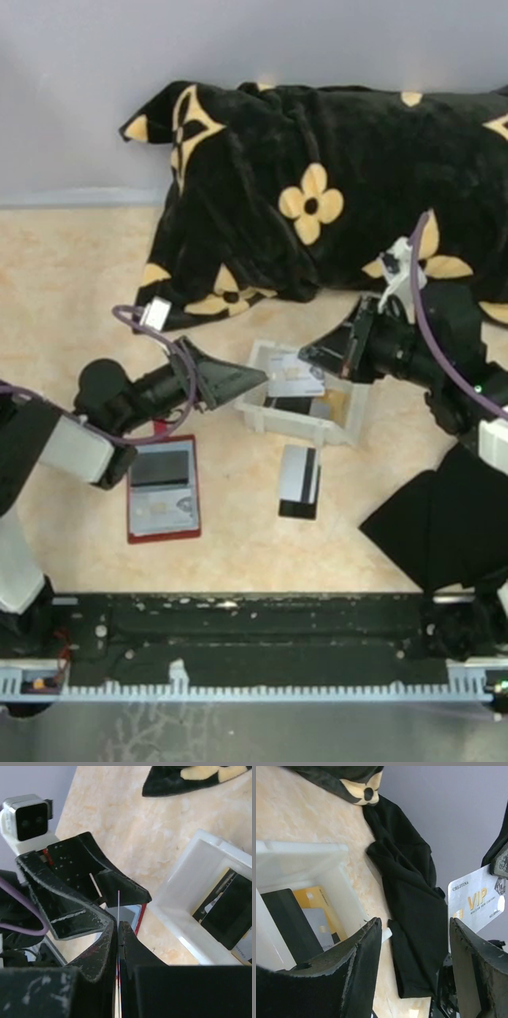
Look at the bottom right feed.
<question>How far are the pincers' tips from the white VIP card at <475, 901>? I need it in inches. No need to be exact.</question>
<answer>Something like 2 in.</answer>
